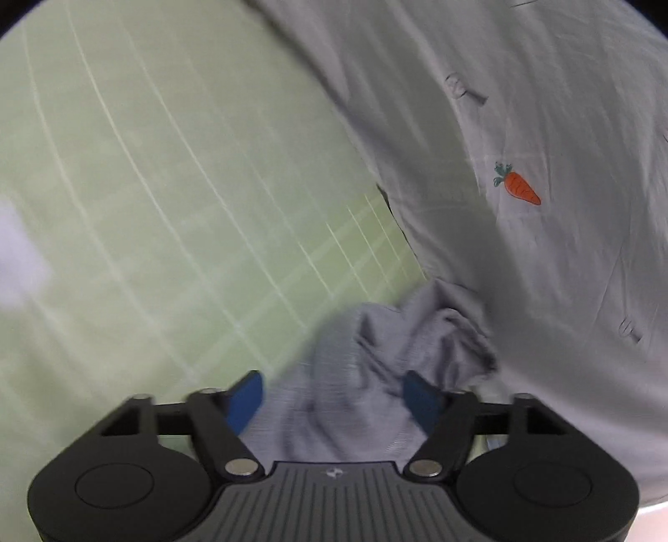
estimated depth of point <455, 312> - 14.2 in
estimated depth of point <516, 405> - 3.1 in
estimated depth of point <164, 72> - 6.7 in
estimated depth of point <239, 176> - 8.3 in
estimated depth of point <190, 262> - 6.7 in
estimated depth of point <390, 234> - 13.7 in
